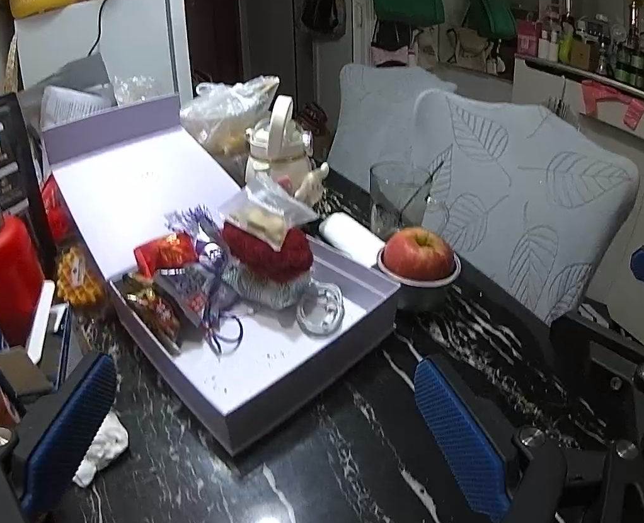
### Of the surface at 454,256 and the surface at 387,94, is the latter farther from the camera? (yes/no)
yes

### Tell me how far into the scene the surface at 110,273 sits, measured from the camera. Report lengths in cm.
about 37.1 cm

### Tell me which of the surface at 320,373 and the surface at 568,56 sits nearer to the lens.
the surface at 320,373

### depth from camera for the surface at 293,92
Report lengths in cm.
about 311.3 cm

